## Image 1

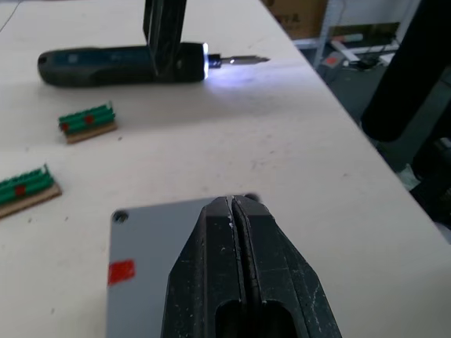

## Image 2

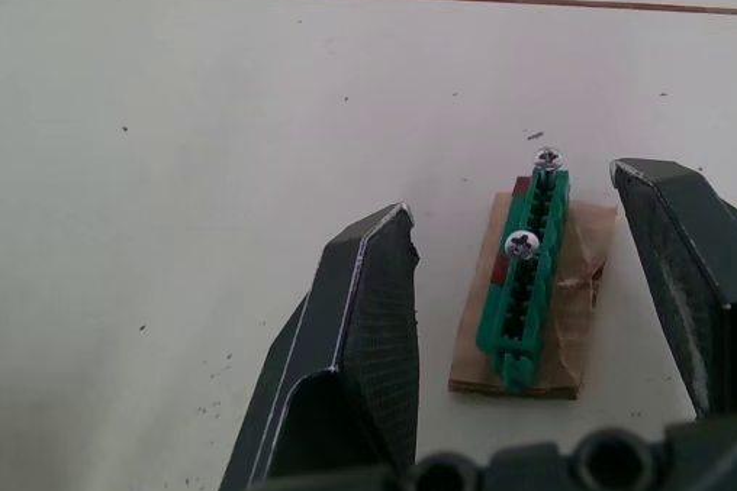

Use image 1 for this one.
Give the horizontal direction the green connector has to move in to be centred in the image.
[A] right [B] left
A

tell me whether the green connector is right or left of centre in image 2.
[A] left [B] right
B

